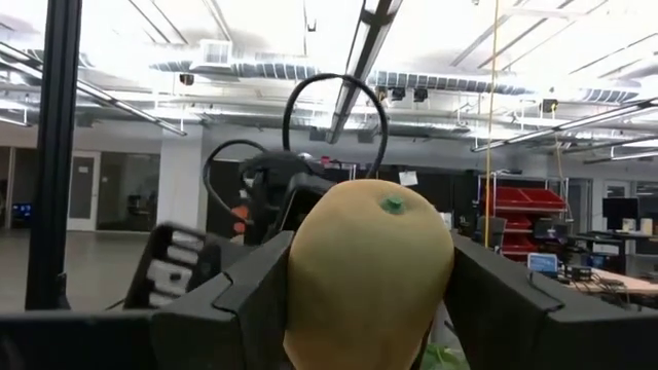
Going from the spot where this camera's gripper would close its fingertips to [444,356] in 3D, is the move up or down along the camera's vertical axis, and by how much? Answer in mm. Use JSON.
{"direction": "down", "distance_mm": 232}

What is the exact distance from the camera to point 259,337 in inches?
2.79

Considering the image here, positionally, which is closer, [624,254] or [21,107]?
[624,254]

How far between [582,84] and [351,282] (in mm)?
5346

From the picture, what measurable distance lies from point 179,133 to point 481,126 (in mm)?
4878

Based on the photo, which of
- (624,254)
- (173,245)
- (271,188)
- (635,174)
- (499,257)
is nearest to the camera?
(499,257)

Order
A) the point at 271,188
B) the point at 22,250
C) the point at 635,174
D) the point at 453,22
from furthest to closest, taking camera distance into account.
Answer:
the point at 635,174 > the point at 22,250 > the point at 453,22 > the point at 271,188

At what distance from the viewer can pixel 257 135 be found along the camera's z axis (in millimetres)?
5672

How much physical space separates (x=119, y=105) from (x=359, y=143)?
362.2 cm

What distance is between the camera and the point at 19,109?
4781 mm

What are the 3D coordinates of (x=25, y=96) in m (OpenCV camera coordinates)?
(-4.415, -1.292, 4.720)

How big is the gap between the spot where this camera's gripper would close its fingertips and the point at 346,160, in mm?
5482

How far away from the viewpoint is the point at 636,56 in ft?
12.605

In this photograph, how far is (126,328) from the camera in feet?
0.112

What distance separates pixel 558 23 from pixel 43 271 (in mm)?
4420

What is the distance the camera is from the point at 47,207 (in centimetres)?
51.5

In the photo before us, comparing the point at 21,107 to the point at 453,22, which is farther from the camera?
the point at 21,107

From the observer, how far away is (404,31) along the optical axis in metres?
3.527

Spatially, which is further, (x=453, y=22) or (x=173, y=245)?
(x=453, y=22)

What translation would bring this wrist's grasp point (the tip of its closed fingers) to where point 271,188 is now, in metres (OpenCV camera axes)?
(-0.060, -0.016, 0.167)

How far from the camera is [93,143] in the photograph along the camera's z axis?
5309mm

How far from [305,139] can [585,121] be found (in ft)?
13.791

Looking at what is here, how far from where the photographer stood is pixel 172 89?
4.643 metres

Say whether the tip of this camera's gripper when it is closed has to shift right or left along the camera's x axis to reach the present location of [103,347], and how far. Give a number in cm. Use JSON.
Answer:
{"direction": "left", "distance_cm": 3.5}

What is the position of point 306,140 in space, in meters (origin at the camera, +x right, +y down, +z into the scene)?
(-0.404, -0.762, 5.567)

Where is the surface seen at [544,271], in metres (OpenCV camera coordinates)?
(1.534, 0.620, 2.355)

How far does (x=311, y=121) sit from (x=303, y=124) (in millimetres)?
133
